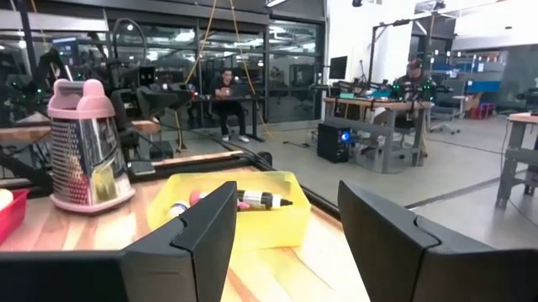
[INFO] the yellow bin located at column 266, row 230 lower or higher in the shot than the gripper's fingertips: lower
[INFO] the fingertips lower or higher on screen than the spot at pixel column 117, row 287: higher
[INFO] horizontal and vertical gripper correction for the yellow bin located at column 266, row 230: 1.2cm left / 21.2cm down
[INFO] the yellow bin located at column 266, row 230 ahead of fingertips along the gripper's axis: 25.9cm
